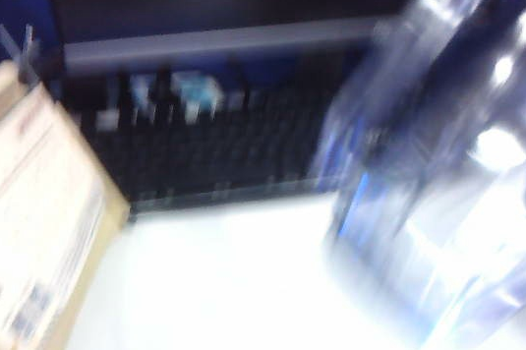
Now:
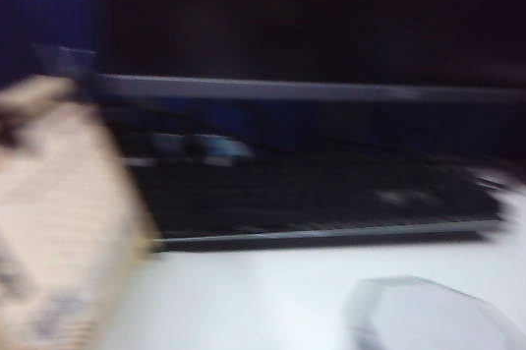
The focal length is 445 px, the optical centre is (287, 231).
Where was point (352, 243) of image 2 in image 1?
[319, 194]
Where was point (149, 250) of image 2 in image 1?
[121, 219]
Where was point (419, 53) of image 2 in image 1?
out of view
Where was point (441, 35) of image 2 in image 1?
out of view
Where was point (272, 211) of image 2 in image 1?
[237, 172]
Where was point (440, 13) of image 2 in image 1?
out of view
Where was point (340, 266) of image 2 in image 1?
[305, 221]
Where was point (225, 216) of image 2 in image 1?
[191, 181]
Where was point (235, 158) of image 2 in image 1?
[201, 111]
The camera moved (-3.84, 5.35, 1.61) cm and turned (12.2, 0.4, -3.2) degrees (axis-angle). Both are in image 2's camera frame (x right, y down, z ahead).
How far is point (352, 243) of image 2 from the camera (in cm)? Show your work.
In image 1: (319, 194)
Lens distortion: small
Corrected for the turn = (319, 194) rotated by (-12.2, -0.4, 3.2) degrees = (315, 291)
Parallax in y = 291 - 243 = 48 px
Pixels from centre = 291 - 231 = 60 px
Depth = (focal length * move down - pixels from centre * move ahead) / parallax = (445 * 5.35 - 60 * 1.61) / 48 = (2380.75 - 96.6) / 48 = 2284.15 / 48 = 47.6 cm
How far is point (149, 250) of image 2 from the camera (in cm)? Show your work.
In image 1: (121, 219)
Lens distortion: small
Corrected for the turn = (121, 219) rotated by (-12.2, -0.4, 3.2) degrees = (113, 305)
Parallax in y = 305 - 250 = 55 px
Pixels from centre = 305 - 231 = 74 px
Depth = (focal length * move down - pixels from centre * move ahead) / parallax = (445 * 5.35 - 74 * 1.61) / 55 = (2380.75 - 119.14) / 55 = 2261.61 / 55 = 41.1 cm
